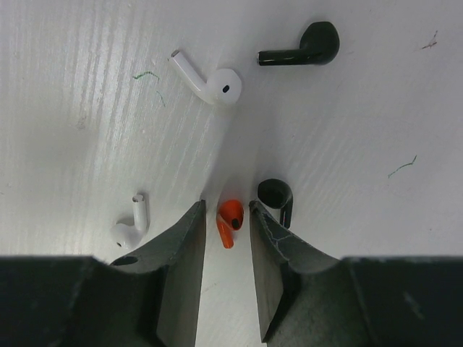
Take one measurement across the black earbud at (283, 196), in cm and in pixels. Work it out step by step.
Physical span ≈ 1.3 cm
Edges: (271, 207), (291, 190)
Apparent span = √((291 − 271)² + (207 − 190)²) = 26 px
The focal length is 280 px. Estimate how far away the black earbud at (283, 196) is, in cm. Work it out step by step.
Depth = focal length × physical span ÷ apparent span = 280 × 1.3 ÷ 26 = 14.0 cm
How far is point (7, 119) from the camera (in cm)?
12.6
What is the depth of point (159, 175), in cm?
14.2
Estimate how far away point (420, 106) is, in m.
0.133
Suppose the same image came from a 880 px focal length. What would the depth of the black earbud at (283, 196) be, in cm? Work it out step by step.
Depth = focal length × physical span ÷ apparent span = 880 × 1.3 ÷ 26 = 44.0 cm
